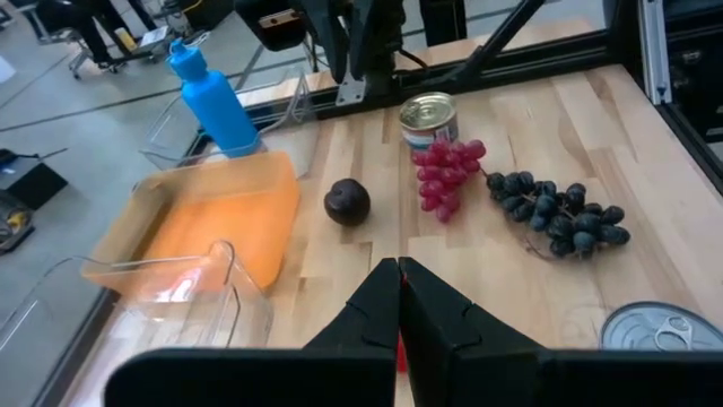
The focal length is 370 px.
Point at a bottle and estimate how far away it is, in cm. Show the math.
Pixel: (209, 95)
Edge pixels: (193, 110), (229, 86)
Size in the image = √((229 − 193)² + (110 − 86)²) = 43 px
Actual size ≈ 6.7 cm
Depth = focal length × actual size / size in the image = 370 × 6.7 / 43 = 57.7 cm
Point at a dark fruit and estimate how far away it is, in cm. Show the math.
Pixel: (347, 201)
Edge pixels: (332, 187), (364, 219)
Size in the image = √((364 − 332)² + (219 − 187)²) = 45 px
Actual size ≈ 5.6 cm
Depth = focal length × actual size / size in the image = 370 × 5.6 / 45 = 46.0 cm
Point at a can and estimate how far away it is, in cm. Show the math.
Pixel: (427, 112)
Edge pixels: (403, 126), (455, 113)
Size in the image = √((455 − 403)² + (126 − 113)²) = 54 px
Actual size ≈ 7.4 cm
Depth = focal length × actual size / size in the image = 370 × 7.4 / 54 = 50.7 cm
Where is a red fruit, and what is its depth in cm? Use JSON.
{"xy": [430, 202], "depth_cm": 43.3}
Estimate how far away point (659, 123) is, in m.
0.45
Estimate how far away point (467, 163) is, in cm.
43.0
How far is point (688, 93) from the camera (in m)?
0.56
